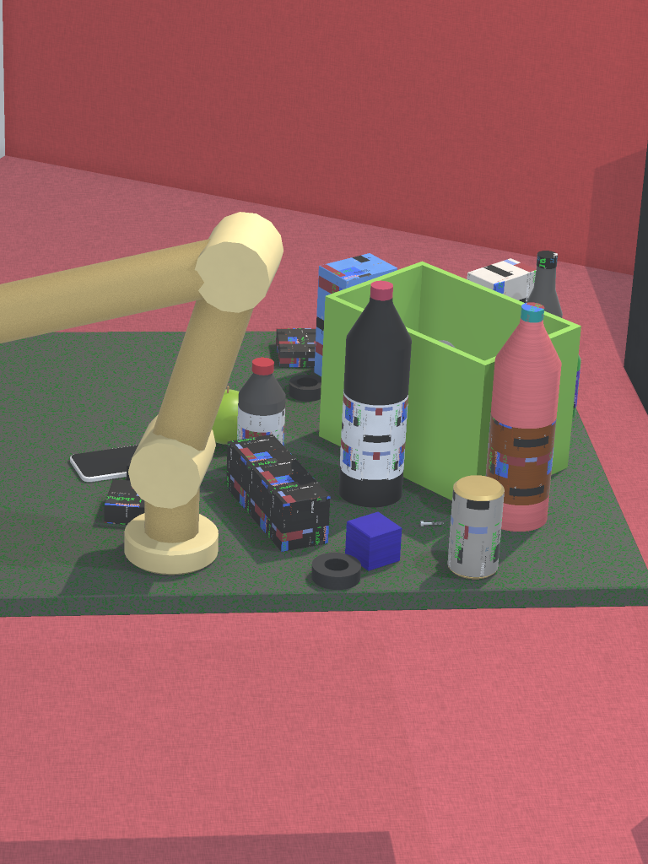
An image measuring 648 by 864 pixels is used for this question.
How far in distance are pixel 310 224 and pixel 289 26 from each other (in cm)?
54.4

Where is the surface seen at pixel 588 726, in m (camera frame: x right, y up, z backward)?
(0.491, -0.547, -4.510)

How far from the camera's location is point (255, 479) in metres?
3.248

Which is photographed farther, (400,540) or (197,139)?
(197,139)

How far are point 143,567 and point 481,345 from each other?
652 millimetres

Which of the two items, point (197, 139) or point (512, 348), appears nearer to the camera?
point (512, 348)

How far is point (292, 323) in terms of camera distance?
6.100 metres

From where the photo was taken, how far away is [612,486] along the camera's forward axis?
5.379 meters

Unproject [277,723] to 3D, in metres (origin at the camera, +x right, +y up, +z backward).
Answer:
(-0.086, -0.537, -4.477)

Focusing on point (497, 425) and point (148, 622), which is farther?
point (148, 622)

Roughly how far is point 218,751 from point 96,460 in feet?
3.722

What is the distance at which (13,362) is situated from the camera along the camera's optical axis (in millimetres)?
3692

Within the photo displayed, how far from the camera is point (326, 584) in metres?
3.118

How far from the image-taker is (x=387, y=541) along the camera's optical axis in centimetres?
316.3

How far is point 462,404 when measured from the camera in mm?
3279

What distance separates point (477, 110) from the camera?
21.185 feet

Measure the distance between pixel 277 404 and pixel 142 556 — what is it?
0.335m

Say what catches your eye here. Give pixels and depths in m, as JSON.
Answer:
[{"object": "cube", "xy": [373, 541], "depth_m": 3.147}]
